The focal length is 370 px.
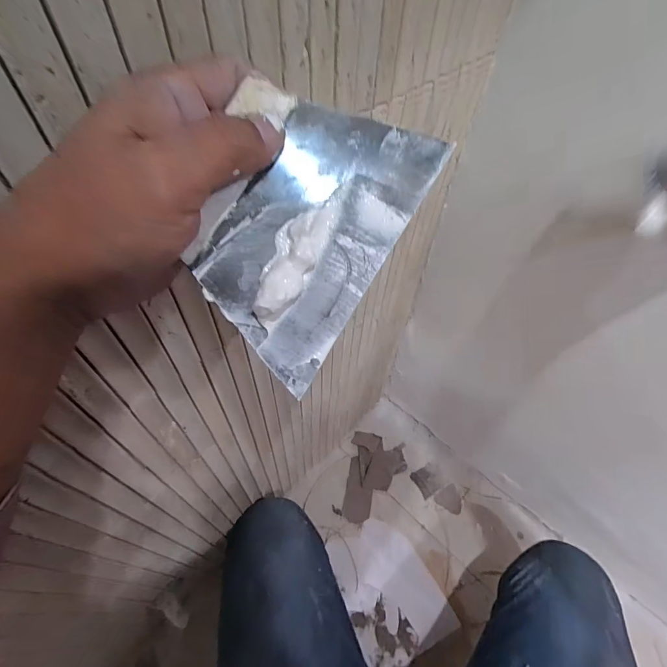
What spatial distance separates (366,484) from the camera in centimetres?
85.7

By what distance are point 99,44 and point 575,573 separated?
781 millimetres

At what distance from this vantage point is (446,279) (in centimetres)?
62.3

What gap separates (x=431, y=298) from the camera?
67.3 centimetres

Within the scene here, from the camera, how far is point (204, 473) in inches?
18.12

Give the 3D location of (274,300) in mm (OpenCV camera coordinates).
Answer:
(-25, -14, 159)

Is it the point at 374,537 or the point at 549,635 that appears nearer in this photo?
the point at 549,635

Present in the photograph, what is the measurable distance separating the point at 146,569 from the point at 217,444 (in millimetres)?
227

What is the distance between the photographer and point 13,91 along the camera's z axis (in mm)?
141

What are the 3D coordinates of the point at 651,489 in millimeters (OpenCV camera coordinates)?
(572, 281, 671)

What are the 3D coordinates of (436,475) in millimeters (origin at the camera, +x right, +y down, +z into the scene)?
(243, 336, 880)

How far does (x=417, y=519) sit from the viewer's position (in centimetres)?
82.3

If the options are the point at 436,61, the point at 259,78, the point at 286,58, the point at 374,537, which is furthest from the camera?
the point at 374,537

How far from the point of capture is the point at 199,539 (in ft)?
1.896

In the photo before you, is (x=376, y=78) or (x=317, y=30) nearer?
(x=317, y=30)

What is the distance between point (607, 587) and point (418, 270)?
558 mm

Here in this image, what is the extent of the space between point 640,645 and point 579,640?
0.398 metres

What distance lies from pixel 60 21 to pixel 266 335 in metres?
0.141

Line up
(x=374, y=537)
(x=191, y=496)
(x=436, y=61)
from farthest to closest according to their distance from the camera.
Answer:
1. (x=374, y=537)
2. (x=191, y=496)
3. (x=436, y=61)

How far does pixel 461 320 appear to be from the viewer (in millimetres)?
665

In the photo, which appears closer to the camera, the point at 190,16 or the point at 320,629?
the point at 190,16

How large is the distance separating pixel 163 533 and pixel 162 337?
1.098 ft

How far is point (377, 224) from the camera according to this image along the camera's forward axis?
17.9 centimetres
